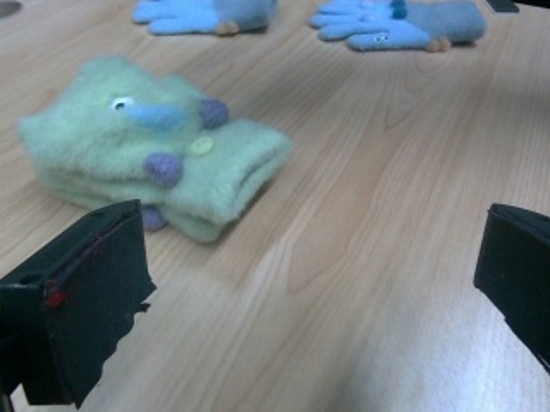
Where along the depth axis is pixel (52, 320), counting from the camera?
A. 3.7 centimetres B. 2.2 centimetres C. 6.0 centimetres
C
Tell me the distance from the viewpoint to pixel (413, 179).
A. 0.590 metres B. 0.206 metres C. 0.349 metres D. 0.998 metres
B
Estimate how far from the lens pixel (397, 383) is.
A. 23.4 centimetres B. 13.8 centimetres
B
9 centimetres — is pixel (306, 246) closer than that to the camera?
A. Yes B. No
B
